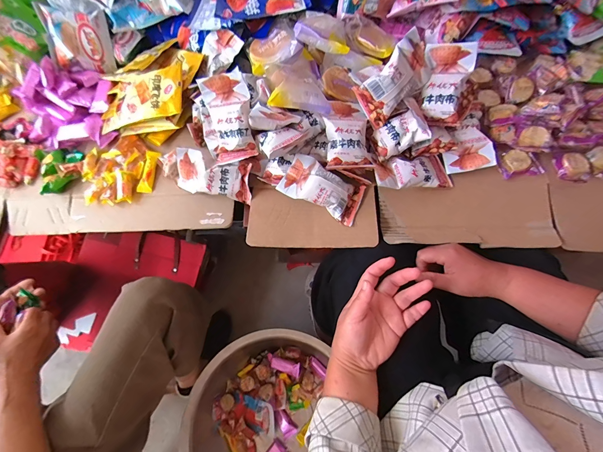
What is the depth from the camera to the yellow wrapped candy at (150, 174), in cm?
55.7
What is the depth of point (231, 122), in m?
0.472
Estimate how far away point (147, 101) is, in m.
0.544
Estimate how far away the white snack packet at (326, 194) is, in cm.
48.8
